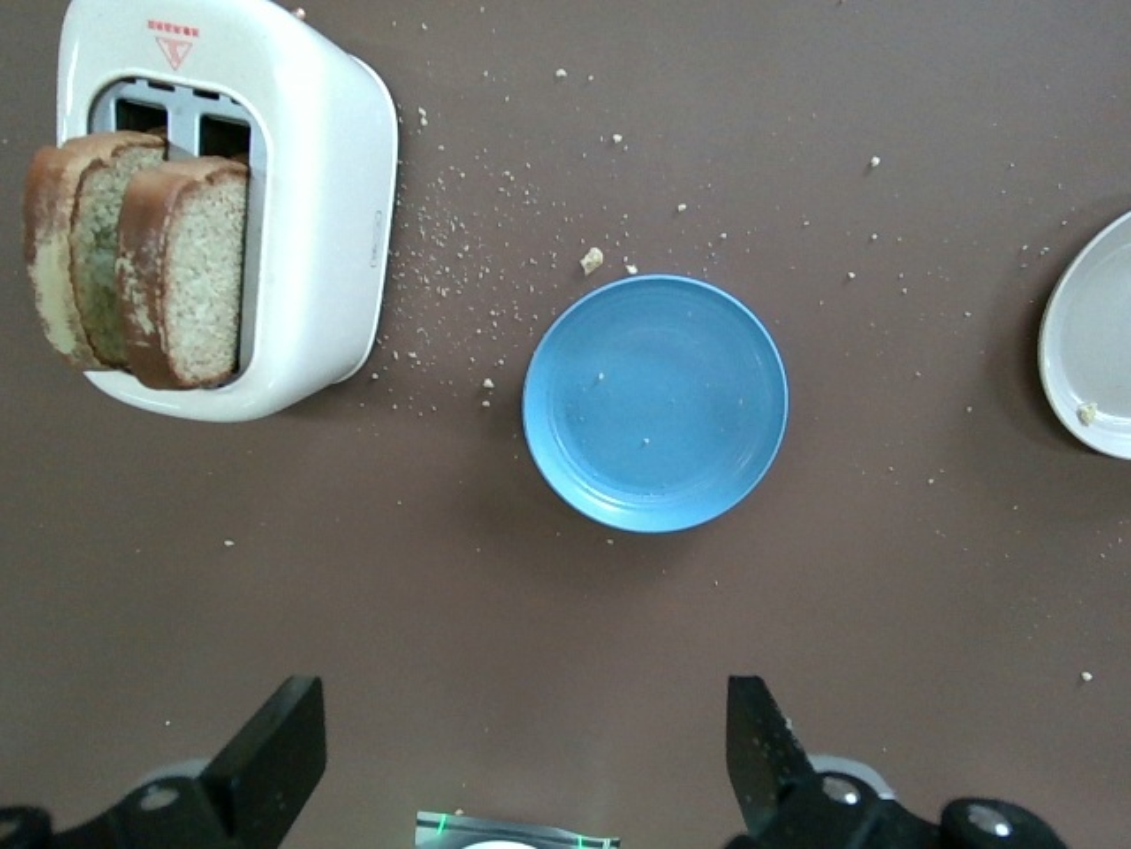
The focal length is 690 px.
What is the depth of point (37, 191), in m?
0.278
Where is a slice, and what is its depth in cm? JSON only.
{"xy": [186, 207], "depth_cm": 29.3}
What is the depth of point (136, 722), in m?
0.624
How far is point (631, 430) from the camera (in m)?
0.535
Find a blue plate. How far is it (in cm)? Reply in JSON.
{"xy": [658, 397], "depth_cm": 52.6}
